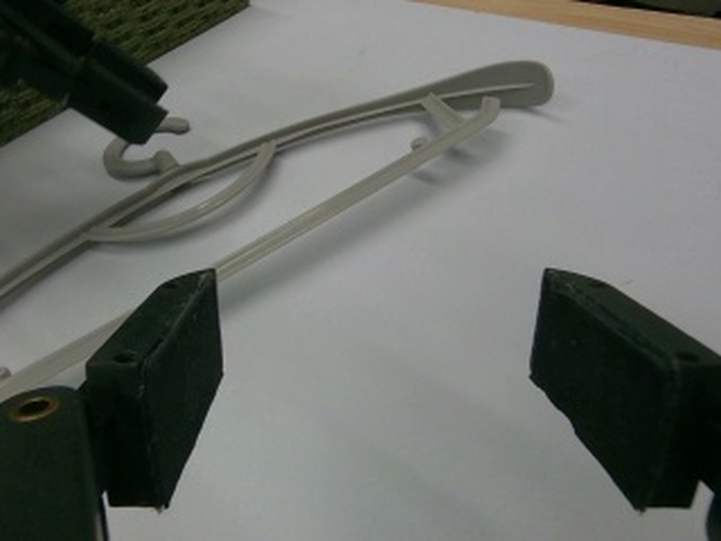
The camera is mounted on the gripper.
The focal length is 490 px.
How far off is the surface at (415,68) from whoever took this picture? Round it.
About 35 cm.
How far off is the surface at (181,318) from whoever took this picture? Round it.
About 8 cm.
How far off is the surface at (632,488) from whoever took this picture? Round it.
About 8 cm.
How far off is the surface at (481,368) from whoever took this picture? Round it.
About 19 cm.
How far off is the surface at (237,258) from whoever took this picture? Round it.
About 24 cm.
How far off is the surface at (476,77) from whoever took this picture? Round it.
About 31 cm.
